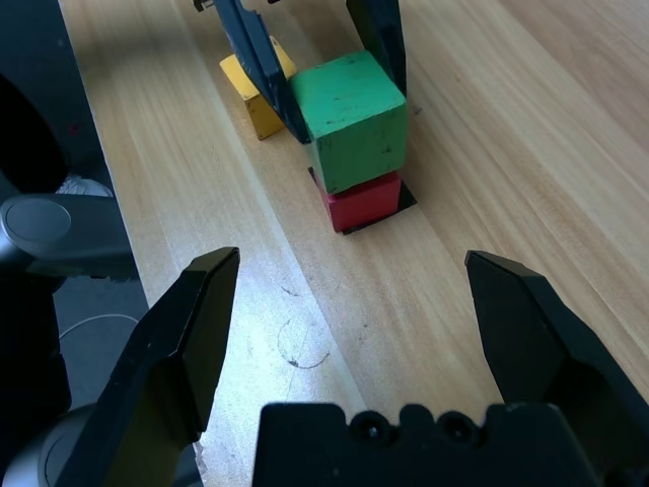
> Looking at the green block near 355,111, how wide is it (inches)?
1.7 inches
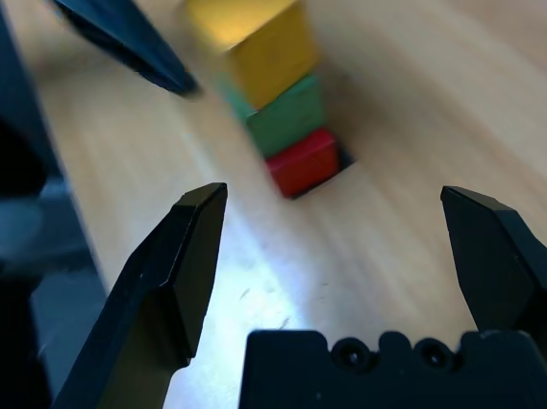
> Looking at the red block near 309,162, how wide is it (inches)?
1.6 inches
